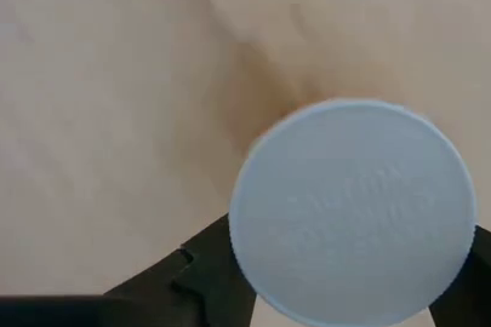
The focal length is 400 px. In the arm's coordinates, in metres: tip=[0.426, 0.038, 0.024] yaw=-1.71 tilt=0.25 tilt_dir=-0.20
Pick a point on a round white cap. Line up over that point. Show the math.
Round white cap: pixel (352, 213)
Spot straight below the gripper: (341, 212)
Error right in the image ≈ -0.003 m
Error up in the image ≈ 0.011 m
Image right, in the arm's axes = (cos(yaw), sin(yaw)) = (cos(-1.71), sin(-1.71)) = (-0.139, -0.990)
Image up, in the arm's axes = (-sin(yaw), cos(yaw)) = (0.990, -0.139)
Move = error right · image right + error up · image up = -0.003 · (-0.139, -0.990) + 0.011 · (0.990, -0.139) = (0.011, 0.001) m
Goal = tip + move = (0.426, 0.038) + (0.011, 0.001) = (0.437, 0.039) m
Length of the move = √(0.011² + 0.001²) = 0.011 m
Lined up to begin with (within 0.02 m)? 0.011 < 0.02, so yes
